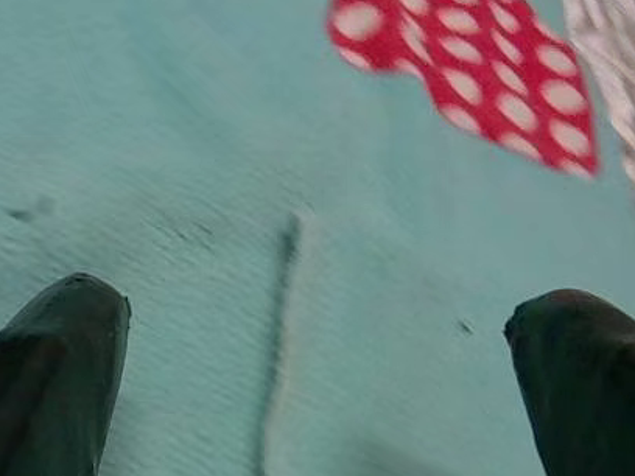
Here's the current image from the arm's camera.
Looking at this photo, what's the depth of the spot at (x=358, y=154)? Measure in centimetres. No need to be exact. Answer: 20 cm
Looking at this photo, what's the depth of the spot at (x=388, y=24)? Measure in centimetres. No need to be exact. Answer: 26 cm
Looking at this photo, what's the depth of the spot at (x=397, y=419)? Measure in centimetres. No need to be exact. Answer: 14 cm
